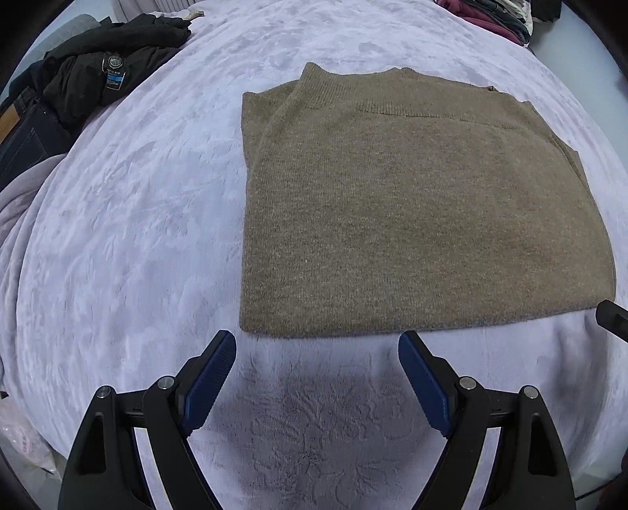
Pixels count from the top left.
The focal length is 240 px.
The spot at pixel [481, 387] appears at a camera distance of 6.4 cm.
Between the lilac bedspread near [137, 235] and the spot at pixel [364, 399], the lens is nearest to the spot at pixel [364, 399].
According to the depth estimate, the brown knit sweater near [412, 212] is 16.0 cm from the camera.
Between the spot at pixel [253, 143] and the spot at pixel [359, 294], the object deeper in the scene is the spot at pixel [253, 143].
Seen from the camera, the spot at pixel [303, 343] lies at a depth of 14.7 cm.
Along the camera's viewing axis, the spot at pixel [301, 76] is 20.4 cm out.
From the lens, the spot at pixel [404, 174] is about 17.0 cm away.
